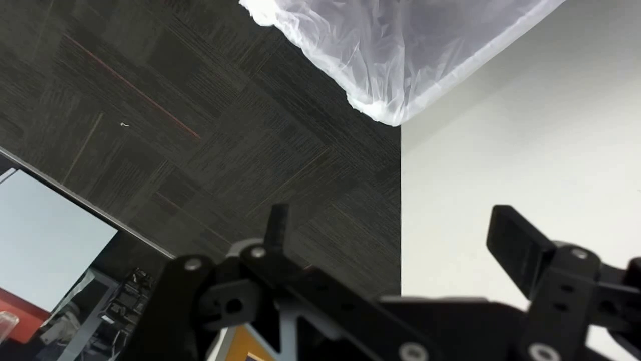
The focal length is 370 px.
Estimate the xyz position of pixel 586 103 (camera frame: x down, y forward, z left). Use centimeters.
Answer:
(-12.8, 60.3, -43.2)

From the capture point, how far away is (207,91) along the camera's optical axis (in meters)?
1.473

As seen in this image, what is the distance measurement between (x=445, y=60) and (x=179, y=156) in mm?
1474

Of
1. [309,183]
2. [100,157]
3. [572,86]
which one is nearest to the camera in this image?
[572,86]

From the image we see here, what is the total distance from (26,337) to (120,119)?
1.241m

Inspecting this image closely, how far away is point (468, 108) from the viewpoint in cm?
85.7

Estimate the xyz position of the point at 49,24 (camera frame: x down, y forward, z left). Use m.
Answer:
(-0.598, 1.407, 1.044)

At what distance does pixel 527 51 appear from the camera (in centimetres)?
79.3

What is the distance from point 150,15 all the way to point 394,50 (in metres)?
1.115

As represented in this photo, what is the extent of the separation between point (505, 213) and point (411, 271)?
0.589m

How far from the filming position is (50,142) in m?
1.808

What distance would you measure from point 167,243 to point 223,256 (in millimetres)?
344

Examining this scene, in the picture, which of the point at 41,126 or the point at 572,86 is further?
the point at 41,126

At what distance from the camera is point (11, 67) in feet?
5.140

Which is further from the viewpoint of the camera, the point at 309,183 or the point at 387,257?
the point at 387,257

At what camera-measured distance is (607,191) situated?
49.2 centimetres

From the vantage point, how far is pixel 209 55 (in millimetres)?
1373

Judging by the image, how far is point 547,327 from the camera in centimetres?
7.8

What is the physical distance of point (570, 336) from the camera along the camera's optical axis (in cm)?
7.5

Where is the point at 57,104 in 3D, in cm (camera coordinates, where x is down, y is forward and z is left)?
(-34.6, 164.8, 118.7)

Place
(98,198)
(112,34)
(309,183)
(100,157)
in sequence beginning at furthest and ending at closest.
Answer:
(98,198), (100,157), (309,183), (112,34)

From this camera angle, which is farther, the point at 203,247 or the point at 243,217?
the point at 203,247

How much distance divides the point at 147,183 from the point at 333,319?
2011 millimetres
